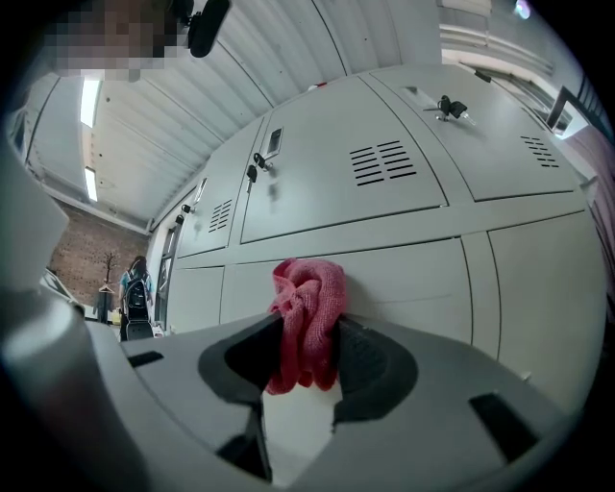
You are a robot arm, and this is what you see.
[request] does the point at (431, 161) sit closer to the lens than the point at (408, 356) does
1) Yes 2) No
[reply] 2) No
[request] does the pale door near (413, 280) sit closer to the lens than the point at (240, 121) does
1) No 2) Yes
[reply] 2) Yes
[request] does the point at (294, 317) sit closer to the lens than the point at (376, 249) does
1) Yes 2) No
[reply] 1) Yes
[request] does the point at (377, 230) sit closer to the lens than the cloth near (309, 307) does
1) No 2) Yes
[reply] 1) No
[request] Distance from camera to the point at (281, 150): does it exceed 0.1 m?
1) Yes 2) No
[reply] 1) Yes
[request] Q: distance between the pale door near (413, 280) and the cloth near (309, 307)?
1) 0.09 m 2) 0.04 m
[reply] 1) 0.09 m
